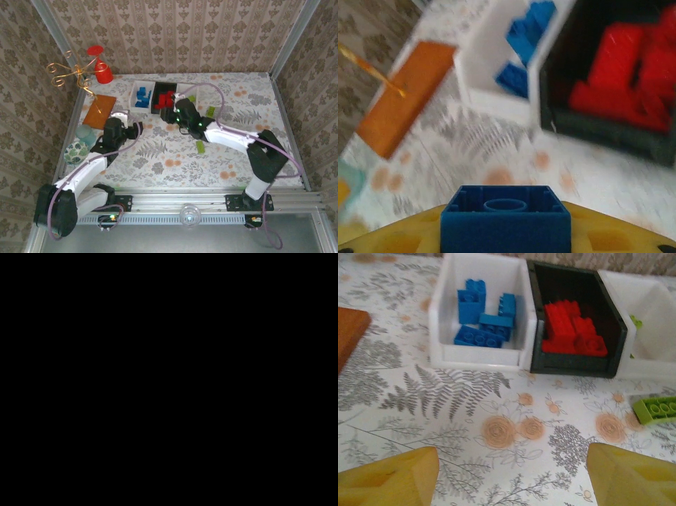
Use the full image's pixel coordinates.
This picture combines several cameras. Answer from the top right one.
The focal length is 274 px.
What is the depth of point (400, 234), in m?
0.07
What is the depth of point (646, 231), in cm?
6.9
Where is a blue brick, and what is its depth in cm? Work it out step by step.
Pixel: (504, 238)
Opposite edges: (440, 233), (570, 233)
Size in pixels = 570 − 440 = 130 px
Physical size ≈ 3.2 cm
Depth = focal length × physical size / size in pixels = 274 × 3.2 / 130 = 6.7 cm
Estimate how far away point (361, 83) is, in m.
0.60
